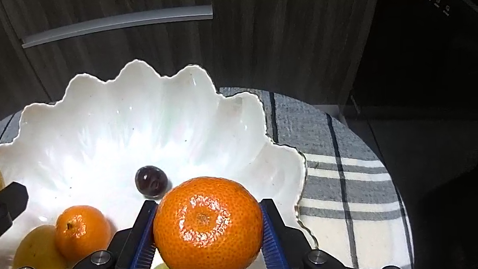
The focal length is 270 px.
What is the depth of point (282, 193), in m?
0.171
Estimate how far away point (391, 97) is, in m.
0.506
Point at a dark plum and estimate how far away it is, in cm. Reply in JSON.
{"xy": [151, 181], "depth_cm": 21.4}
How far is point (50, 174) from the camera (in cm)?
23.7
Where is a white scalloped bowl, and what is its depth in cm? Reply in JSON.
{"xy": [79, 149], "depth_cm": 25.2}
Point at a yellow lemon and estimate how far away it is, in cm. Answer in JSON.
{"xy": [36, 251], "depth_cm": 16.6}
